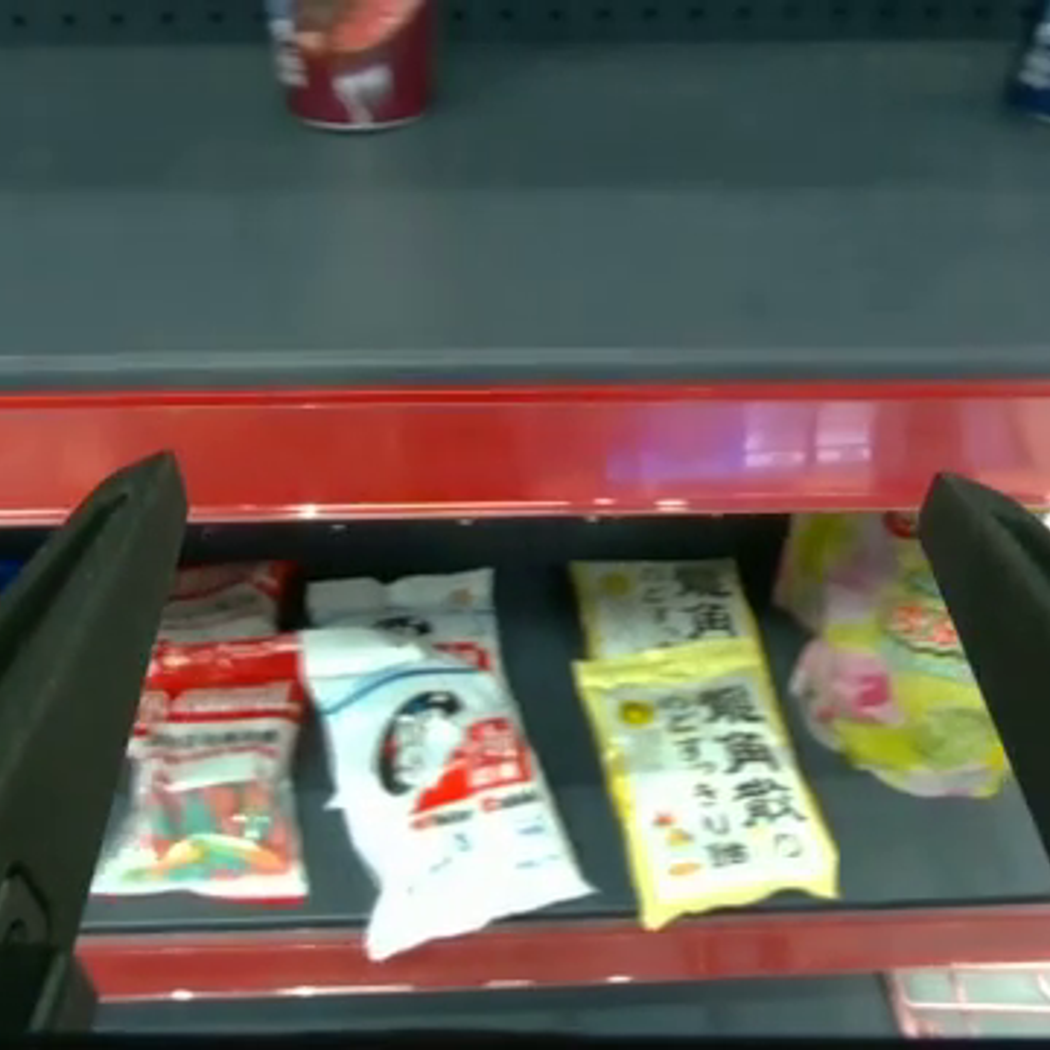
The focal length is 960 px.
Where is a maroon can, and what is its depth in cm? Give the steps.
Location: (351, 42)
Endpoints: (278, 65), (430, 65)
Apparent span = 430 - 278 = 152 px
Physical span: about 6.4 cm
Distance from the camera = focal length * physical span / apparent span = 960 * 6.4 / 152 = 40.4 cm
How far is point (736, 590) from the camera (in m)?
0.730
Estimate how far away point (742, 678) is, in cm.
67.7
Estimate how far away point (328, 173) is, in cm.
38.1
